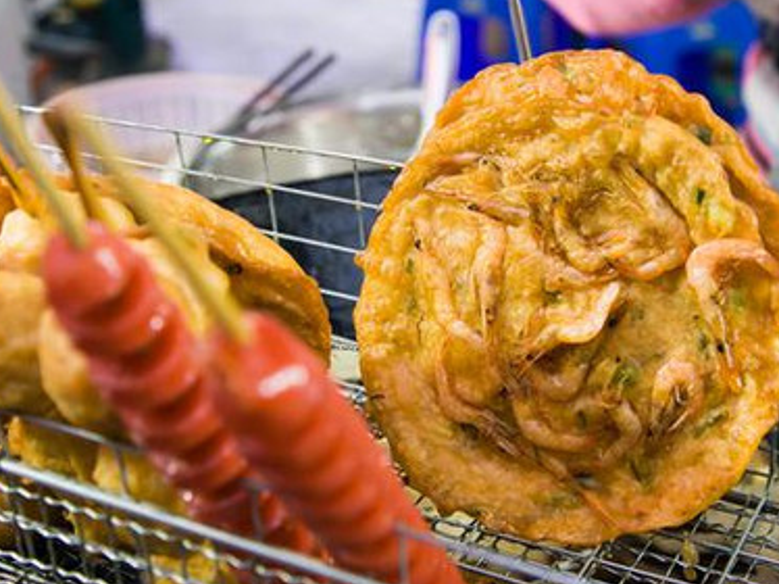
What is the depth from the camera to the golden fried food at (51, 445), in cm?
39.3
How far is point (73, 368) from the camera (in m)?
0.37
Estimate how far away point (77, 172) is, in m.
0.36
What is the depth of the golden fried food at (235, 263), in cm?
41.9
